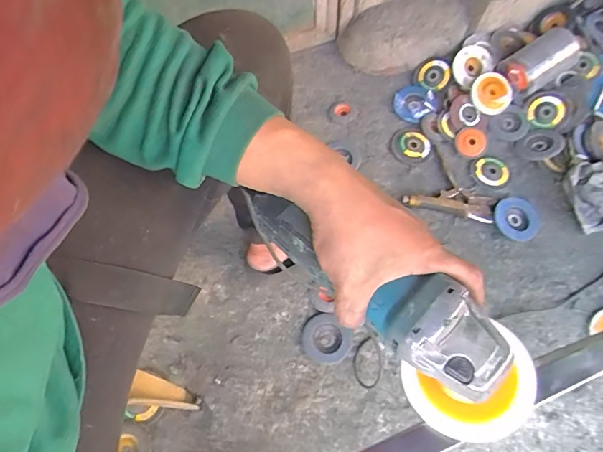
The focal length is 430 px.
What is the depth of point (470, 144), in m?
0.974
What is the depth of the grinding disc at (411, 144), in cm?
99.7
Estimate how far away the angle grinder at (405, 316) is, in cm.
34.4
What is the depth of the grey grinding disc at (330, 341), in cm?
81.7
